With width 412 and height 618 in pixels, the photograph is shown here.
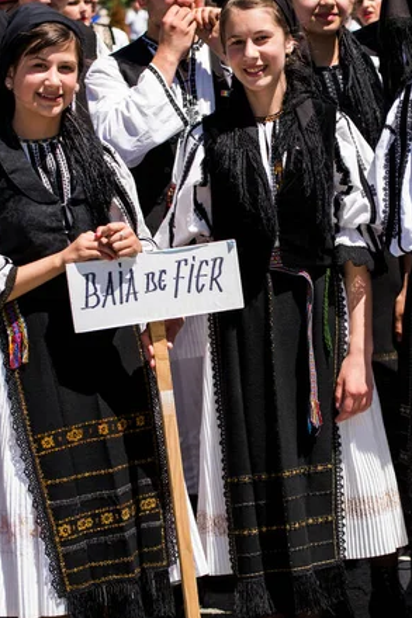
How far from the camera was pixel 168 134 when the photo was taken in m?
4.57

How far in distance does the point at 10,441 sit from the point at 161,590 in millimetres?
599

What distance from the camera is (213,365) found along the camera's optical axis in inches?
160

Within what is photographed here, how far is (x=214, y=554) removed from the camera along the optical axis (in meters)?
4.02

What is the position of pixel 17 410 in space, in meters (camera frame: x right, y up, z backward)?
(-0.51, -0.28, -3.84)

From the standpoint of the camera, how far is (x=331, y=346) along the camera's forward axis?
4.04m

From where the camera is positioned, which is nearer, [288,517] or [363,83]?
[288,517]

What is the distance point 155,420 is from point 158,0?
65.8 inches

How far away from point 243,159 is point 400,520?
1.14 metres

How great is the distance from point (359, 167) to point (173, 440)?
0.98 m

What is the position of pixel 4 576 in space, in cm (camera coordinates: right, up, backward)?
(-55, -73, -385)

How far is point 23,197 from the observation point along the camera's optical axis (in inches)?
152

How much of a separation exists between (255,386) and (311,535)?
1.48ft

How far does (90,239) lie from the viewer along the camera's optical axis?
12.3 feet

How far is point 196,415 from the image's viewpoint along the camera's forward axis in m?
5.09

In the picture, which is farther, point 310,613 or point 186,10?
point 186,10

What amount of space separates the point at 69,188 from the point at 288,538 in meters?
1.15

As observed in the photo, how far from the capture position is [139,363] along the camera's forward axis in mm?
4000

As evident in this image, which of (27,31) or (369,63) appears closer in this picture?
(27,31)

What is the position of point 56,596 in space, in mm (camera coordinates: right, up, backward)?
(-404, -780, -3824)

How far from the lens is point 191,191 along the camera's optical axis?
13.4 feet
